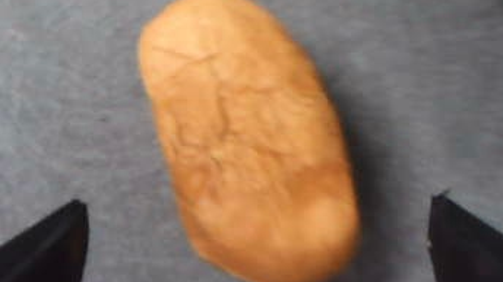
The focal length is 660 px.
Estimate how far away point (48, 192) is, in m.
0.217
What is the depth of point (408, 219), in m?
0.212
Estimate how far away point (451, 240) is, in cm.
10.7
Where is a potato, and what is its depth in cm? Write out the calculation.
Position in the image: (246, 138)
Edges: (166, 165), (338, 116)
Size in pixels = √((338 − 166)² + (165 − 116)²) = 179 px
Physical size ≈ 5.0 cm
Distance from the camera = focal length × physical size ÷ size in pixels = 660 × 5.0 ÷ 179 = 18.4 cm
